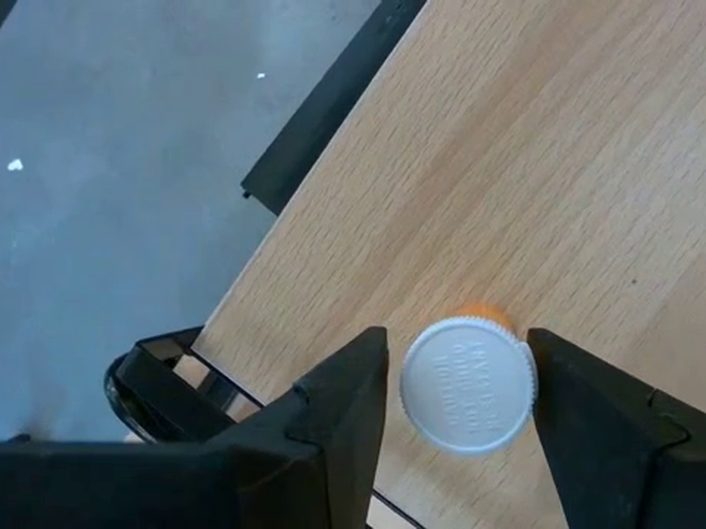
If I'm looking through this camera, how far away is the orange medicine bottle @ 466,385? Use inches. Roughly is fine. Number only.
3

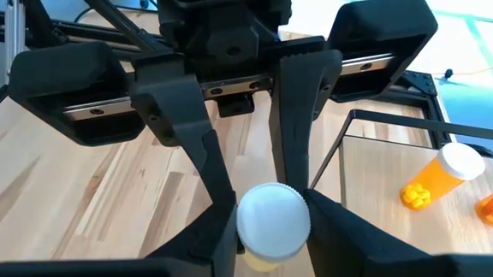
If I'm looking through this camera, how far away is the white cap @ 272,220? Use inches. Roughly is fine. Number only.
4

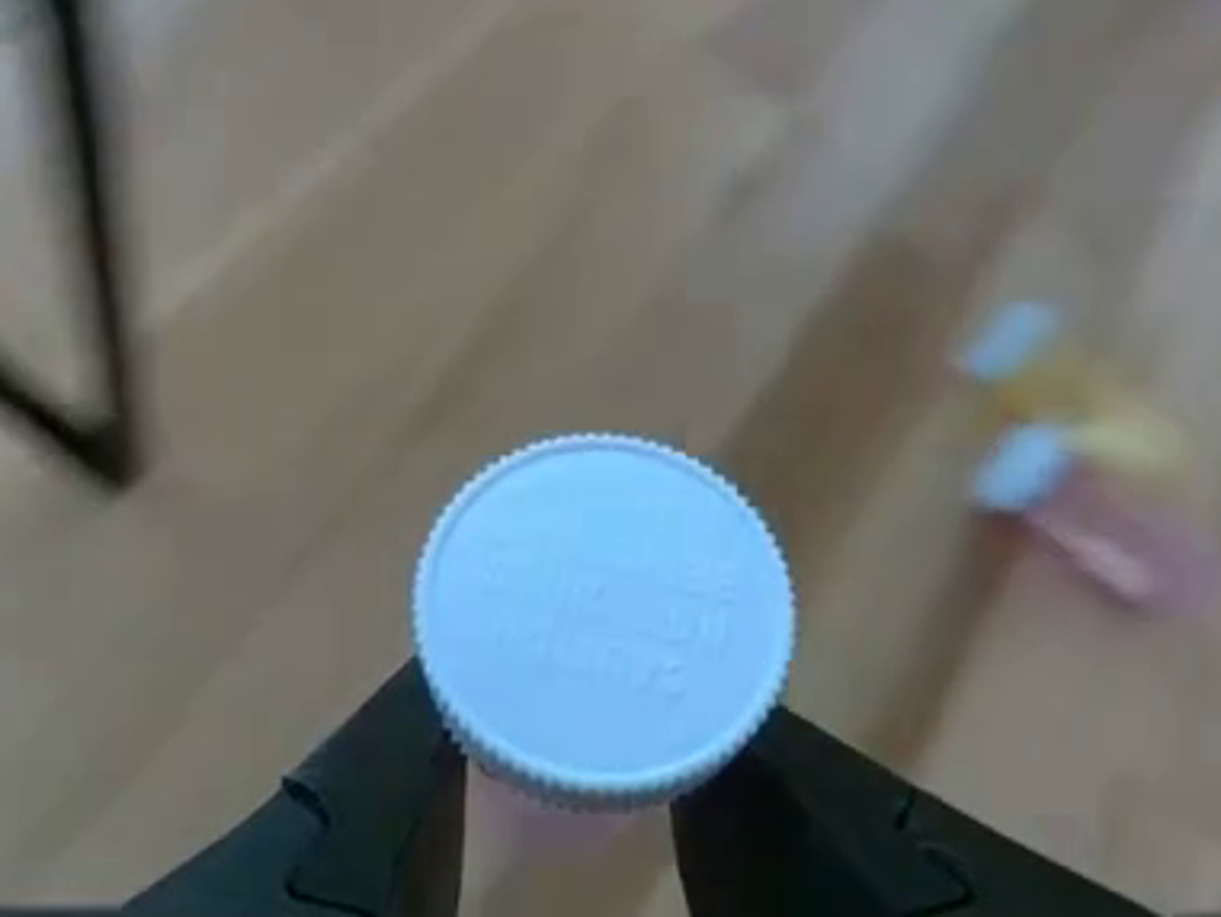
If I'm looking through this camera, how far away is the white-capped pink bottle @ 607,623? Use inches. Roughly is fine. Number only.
3

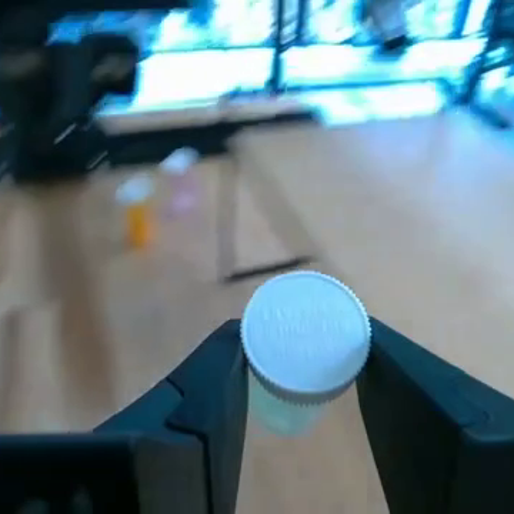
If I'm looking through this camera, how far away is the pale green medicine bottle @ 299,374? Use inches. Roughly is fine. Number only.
3

